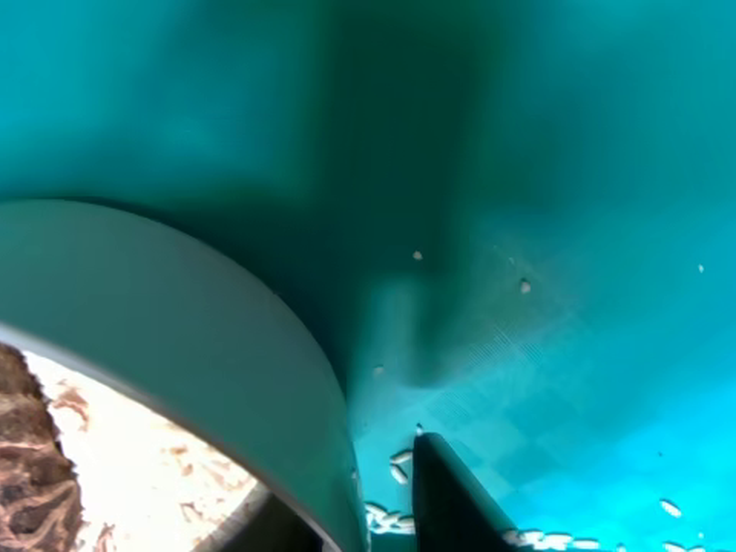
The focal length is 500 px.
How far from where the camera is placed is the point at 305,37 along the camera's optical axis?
0.243 feet

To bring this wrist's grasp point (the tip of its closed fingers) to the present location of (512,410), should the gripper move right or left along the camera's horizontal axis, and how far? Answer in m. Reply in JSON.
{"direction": "right", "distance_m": 0.031}

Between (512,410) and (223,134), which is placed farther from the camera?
(512,410)

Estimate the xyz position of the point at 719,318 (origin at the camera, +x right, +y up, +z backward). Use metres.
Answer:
(0.067, -0.008, -0.093)

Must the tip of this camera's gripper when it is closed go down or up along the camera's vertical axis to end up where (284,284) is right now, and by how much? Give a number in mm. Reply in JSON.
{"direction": "up", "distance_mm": 32}

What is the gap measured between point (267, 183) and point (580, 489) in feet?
0.334

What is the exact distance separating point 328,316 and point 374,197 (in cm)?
2.7

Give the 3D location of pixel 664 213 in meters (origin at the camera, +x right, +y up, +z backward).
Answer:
(0.051, 0.011, -0.084)

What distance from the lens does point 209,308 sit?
0.072m

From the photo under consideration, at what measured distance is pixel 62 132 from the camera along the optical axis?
84mm

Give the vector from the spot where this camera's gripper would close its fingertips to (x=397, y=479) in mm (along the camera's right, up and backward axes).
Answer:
(7, -15, -26)

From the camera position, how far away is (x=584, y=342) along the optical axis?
0.098 metres

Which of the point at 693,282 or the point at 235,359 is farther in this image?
the point at 693,282

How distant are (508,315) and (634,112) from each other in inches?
1.60

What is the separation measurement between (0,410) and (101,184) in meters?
0.047

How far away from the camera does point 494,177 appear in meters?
0.083

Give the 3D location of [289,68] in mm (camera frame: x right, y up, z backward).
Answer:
(-12, 32, -76)

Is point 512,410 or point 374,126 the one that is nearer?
point 374,126

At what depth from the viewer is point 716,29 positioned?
70mm

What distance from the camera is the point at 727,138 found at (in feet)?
0.253

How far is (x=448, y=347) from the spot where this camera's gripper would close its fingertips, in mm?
26

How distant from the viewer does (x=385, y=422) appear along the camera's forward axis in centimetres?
11.2

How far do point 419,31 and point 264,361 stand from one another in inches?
2.11

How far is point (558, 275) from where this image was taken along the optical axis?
0.091 metres

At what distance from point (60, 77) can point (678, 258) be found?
0.357ft
